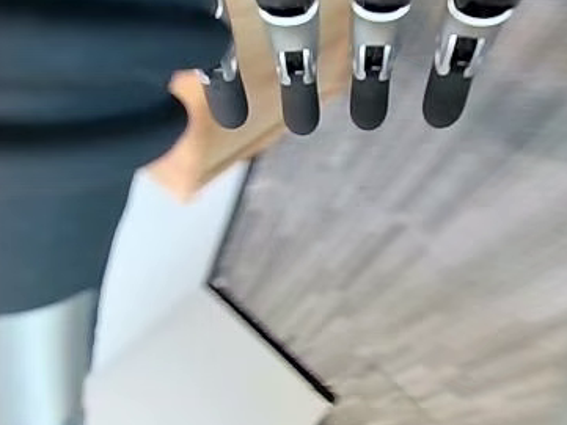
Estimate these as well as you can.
<question>How far off is pixel x=376, y=63 from pixel x=437, y=385 (cm)? Roughly is fine.</question>
<answer>A string stretched from pixel x=437, y=385 to pixel x=376, y=63 would measure 131 cm.</answer>
<question>Could you tell me how far apart pixel x=407, y=177 and pixel x=443, y=83 really are (cm)? Roughly is fine.</question>
<answer>Measured in 3D, the distance from pixel x=407, y=177 to pixel x=443, y=83 is 82 cm.</answer>
<question>So how much further back is pixel x=379, y=250 than pixel x=443, y=83, then (cm)? Roughly is fine.</question>
<answer>The distance from the camera to pixel x=379, y=250 exceeds that to pixel x=443, y=83 by 98 cm.</answer>
<question>What is the direct line distance between pixel x=379, y=250 and pixel x=289, y=192 (cm)? Roughly is fine.</question>
<answer>The vector from pixel x=379, y=250 to pixel x=289, y=192 has a length of 26 cm.</answer>
<question>Pick the farther one: pixel x=289, y=192 or pixel x=533, y=264.</question>
<answer>In terms of distance to the camera, between pixel x=289, y=192 and pixel x=533, y=264 the larger belongs to pixel x=289, y=192.</answer>
<question>does the camera sit more than 200 cm from pixel x=437, y=385
Yes or no?</question>
<answer>No.</answer>
